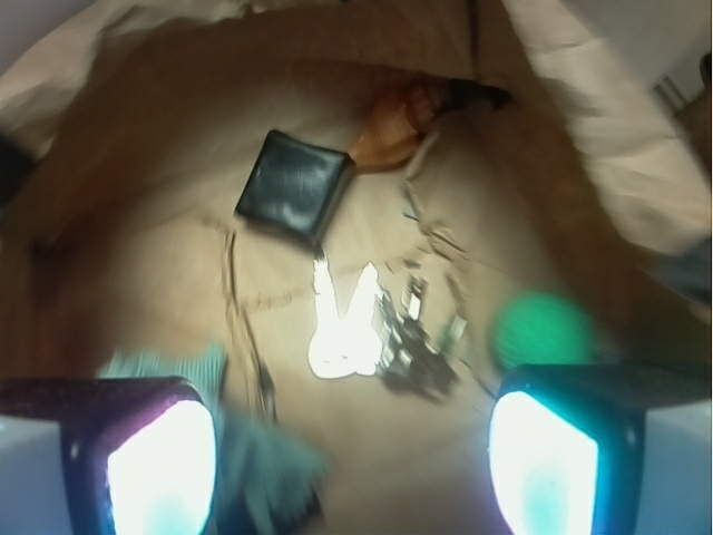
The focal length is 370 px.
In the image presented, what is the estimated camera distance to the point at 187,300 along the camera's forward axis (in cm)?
18.6

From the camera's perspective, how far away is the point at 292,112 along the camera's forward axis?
0.651 ft

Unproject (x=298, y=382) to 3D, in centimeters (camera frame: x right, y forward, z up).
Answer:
(-2.0, 17.9, -5.4)

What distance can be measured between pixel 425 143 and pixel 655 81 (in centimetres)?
13.0

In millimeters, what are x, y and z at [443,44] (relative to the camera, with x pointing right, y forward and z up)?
(39, 130, 84)

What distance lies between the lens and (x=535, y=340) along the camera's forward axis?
156 mm

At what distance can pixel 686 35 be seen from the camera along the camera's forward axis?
145 millimetres

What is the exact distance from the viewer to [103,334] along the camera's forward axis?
183mm

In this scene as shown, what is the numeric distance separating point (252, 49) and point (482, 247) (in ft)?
0.478

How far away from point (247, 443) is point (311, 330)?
0.059 m

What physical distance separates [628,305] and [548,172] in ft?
0.244

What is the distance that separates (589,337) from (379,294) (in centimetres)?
9.6

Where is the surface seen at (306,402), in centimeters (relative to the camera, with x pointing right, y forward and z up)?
(-1.5, 17.7, -6.3)

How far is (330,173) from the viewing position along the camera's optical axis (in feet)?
0.579

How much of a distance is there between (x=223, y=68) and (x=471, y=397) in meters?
0.195

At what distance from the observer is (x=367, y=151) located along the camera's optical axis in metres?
0.195

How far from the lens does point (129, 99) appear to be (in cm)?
15.3

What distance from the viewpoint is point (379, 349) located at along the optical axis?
181 millimetres
